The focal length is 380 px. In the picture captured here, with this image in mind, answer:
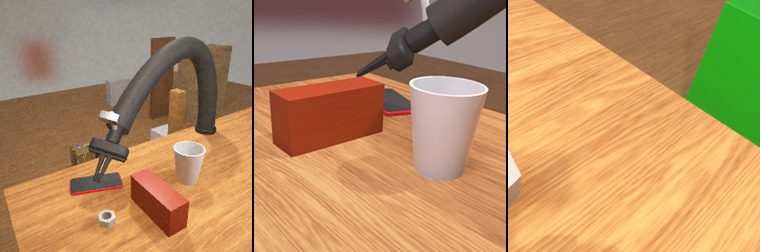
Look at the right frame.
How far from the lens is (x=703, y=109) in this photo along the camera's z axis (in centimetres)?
172.3

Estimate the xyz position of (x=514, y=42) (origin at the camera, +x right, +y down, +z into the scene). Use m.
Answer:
(-0.115, -0.080, 0.358)

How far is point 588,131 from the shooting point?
0.29 m

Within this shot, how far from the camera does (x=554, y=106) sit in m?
0.30

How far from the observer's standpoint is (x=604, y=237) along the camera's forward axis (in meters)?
0.23

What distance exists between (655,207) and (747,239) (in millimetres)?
62

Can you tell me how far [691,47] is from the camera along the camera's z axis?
2289 millimetres

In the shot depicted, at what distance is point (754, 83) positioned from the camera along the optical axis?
1521 mm

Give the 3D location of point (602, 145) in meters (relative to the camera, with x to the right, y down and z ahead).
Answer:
(-0.024, 0.014, 0.285)

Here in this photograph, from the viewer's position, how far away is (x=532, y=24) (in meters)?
0.39

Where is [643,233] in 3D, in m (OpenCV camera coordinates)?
(0.006, 0.066, 0.237)

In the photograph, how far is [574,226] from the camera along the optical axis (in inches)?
9.02

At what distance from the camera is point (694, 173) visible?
0.939ft
